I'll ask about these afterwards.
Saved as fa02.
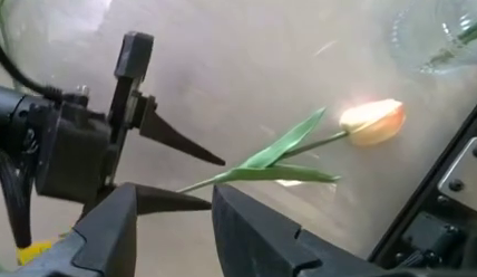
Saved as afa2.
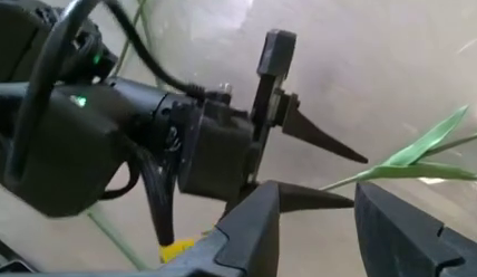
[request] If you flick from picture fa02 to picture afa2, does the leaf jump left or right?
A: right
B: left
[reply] A: right
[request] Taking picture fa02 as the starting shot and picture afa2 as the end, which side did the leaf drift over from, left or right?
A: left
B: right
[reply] A: left
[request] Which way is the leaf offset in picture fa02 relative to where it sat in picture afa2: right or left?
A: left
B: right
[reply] A: left
